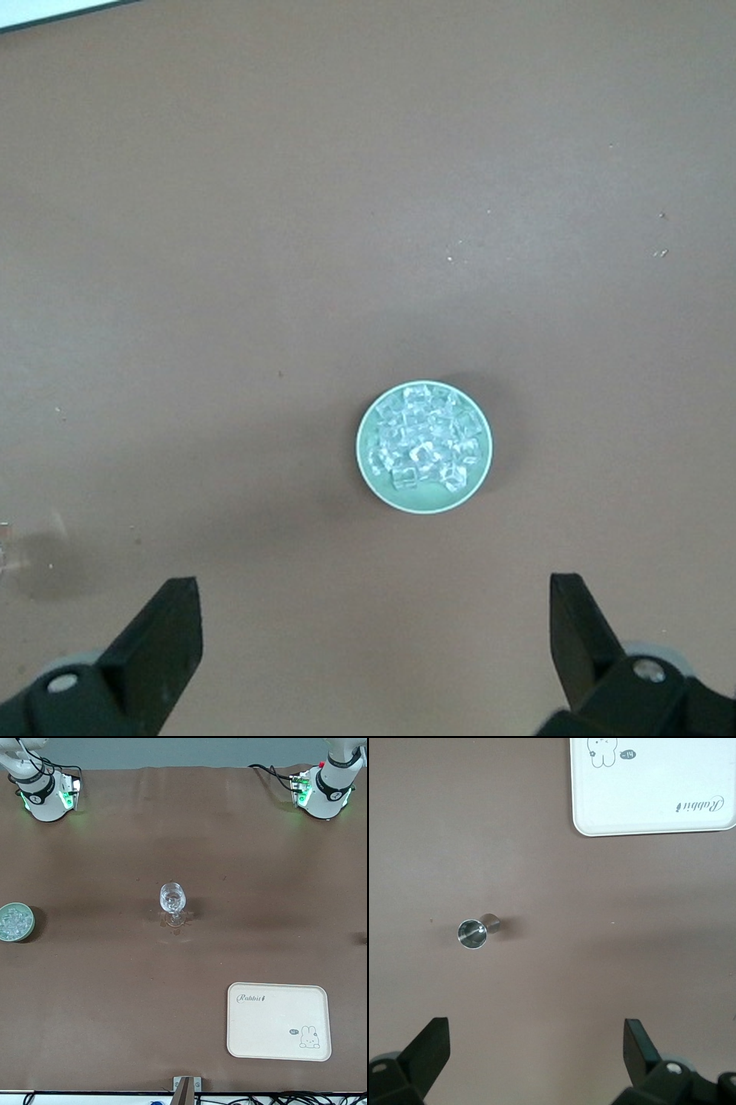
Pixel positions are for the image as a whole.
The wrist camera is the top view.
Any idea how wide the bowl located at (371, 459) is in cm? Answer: 13.6
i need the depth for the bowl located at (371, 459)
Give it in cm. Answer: 60.0
